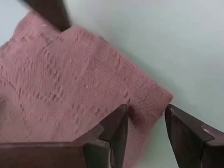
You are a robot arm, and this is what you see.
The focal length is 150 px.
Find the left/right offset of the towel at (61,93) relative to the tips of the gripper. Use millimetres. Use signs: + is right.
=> -73
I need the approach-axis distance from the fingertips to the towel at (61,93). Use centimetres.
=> 2.7
